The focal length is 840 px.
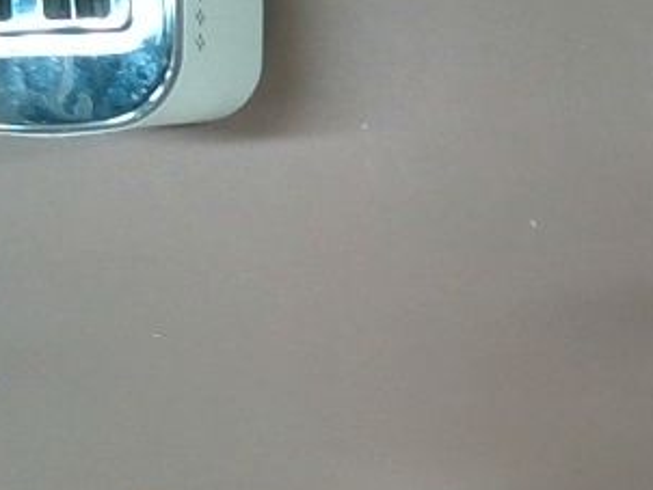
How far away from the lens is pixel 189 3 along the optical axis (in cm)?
45.1

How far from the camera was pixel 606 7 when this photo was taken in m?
0.556

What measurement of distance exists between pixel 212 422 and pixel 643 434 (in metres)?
0.329

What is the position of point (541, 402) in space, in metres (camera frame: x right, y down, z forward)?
(0.162, 0.119, 0.613)

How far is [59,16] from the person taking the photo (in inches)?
18.11

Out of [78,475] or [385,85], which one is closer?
[385,85]

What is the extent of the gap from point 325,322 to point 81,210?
19.9cm

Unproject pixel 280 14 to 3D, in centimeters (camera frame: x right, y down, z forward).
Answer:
(-3.1, -16.3, 60.3)

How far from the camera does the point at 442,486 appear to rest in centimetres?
64.1

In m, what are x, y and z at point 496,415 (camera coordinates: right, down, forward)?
(0.129, 0.129, 0.623)

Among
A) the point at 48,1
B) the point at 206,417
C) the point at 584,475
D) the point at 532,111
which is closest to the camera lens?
the point at 48,1

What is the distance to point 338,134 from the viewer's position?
24.02 inches

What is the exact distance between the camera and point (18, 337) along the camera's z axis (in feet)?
2.258

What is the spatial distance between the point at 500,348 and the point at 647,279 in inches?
4.71

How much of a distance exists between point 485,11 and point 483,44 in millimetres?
22

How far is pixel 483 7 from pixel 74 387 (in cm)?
42.3

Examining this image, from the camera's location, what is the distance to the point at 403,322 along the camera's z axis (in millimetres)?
625

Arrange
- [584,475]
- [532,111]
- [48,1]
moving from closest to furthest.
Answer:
1. [48,1]
2. [532,111]
3. [584,475]

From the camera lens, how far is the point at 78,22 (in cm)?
44.9

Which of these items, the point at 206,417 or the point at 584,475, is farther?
the point at 206,417

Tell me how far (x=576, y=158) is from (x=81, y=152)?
1.186 feet

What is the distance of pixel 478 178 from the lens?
0.594 meters
